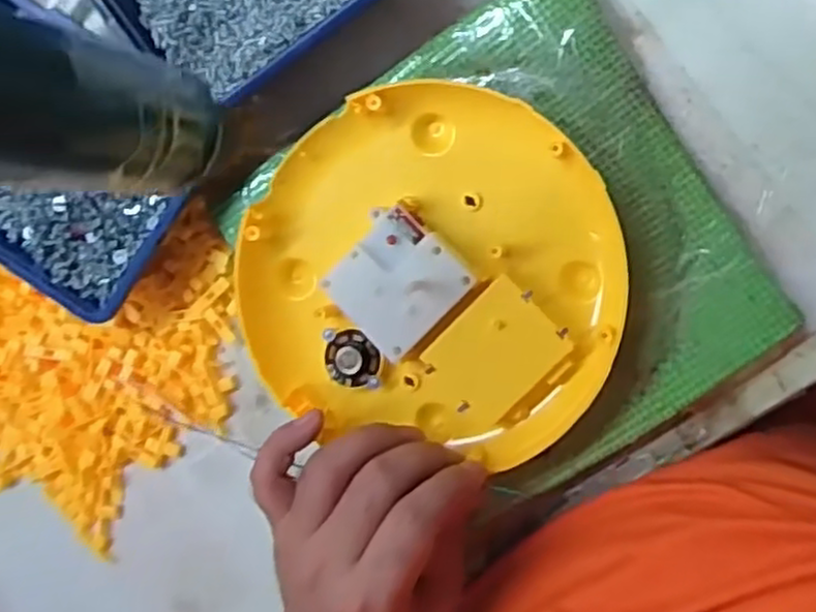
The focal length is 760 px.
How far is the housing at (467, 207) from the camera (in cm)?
36.6
